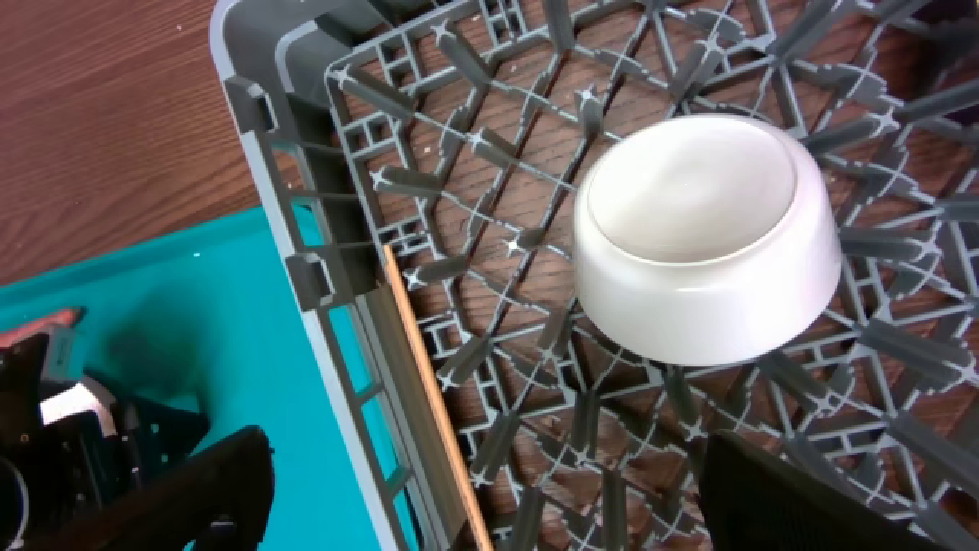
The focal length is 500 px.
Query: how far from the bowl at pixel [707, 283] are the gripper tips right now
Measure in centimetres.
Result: The gap is 12.5cm.
